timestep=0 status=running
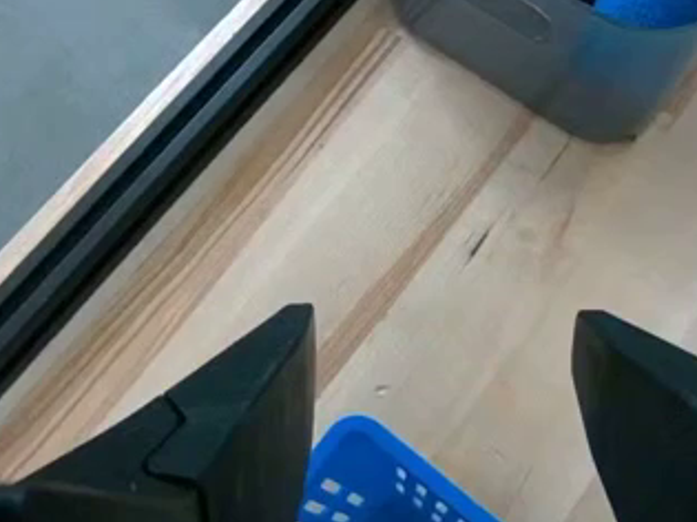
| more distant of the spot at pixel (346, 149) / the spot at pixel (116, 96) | spot at pixel (116, 96) |
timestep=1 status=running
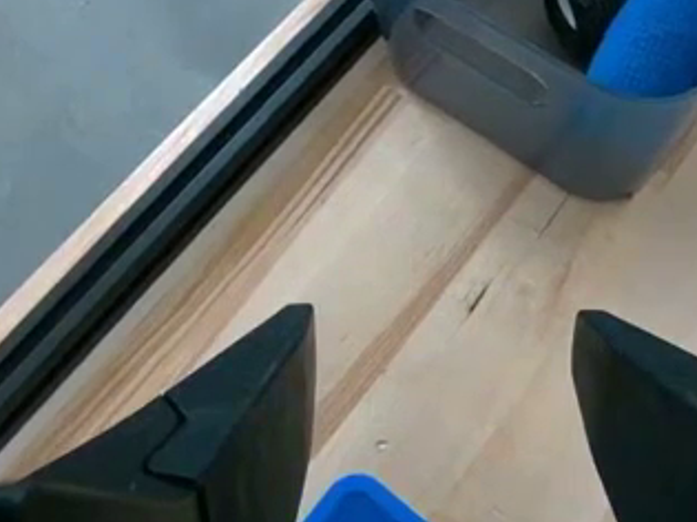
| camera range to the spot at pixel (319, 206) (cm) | 29.5 |
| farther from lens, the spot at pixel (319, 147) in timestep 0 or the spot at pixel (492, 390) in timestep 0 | spot at pixel (319, 147) in timestep 0 |
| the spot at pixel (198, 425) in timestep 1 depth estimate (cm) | 7.0 |
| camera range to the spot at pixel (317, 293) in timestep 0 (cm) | 26.8 |
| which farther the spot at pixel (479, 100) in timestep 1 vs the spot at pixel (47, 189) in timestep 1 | spot at pixel (47, 189) in timestep 1 |
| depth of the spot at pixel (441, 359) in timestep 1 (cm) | 26.3 |
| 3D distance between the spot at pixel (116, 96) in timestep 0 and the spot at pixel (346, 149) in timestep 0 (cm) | 120.0 |
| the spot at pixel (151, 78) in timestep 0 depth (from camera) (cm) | 136.9 |
